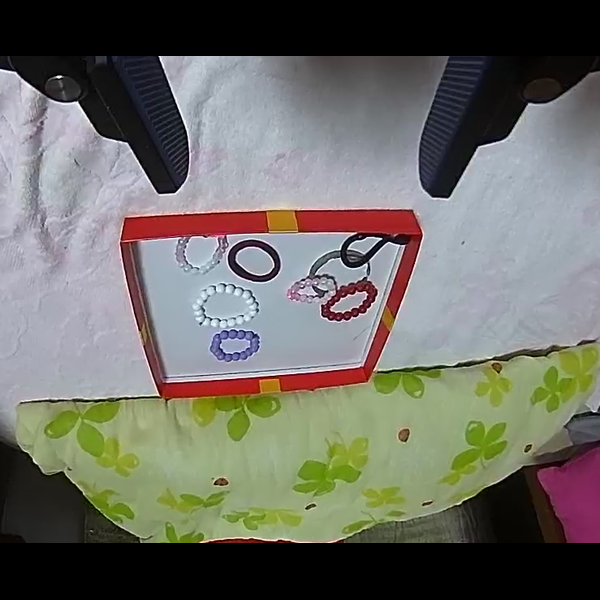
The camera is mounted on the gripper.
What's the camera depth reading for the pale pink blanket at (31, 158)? Somewhere near 0.340 m.
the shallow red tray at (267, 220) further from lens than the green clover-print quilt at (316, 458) no
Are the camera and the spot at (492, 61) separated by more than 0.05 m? yes
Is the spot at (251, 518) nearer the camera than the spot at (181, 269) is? no
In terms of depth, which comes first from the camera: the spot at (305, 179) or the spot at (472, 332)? Going with the spot at (305, 179).
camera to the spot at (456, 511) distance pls About 1.179 m.
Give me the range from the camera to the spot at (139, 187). Its depth is about 0.390 m.
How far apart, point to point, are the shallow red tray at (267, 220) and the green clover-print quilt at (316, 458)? Estimated: 0.363 m.
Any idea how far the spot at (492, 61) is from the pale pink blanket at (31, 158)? roughly 0.367 m
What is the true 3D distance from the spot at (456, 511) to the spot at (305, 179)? approx 1.087 m
